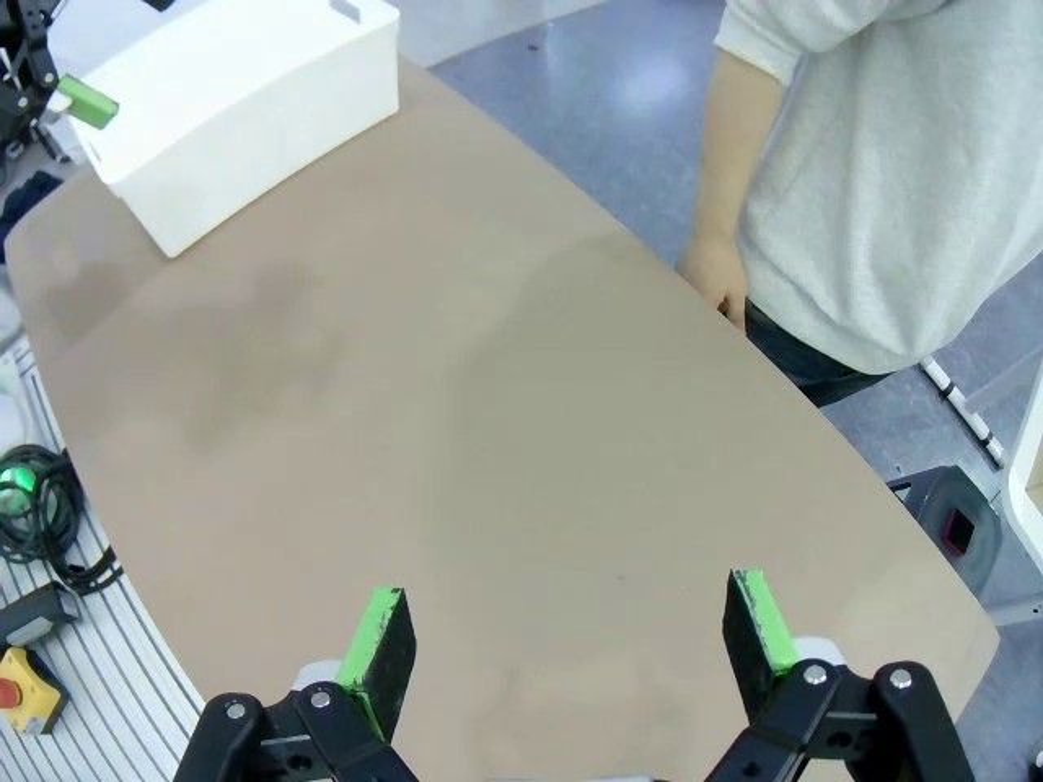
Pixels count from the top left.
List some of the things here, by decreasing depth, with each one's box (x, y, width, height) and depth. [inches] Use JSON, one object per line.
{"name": "coiled black cable", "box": [0, 445, 122, 151], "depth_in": 21.1}
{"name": "white plastic container", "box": [75, 0, 324, 257], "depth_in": 18.0}

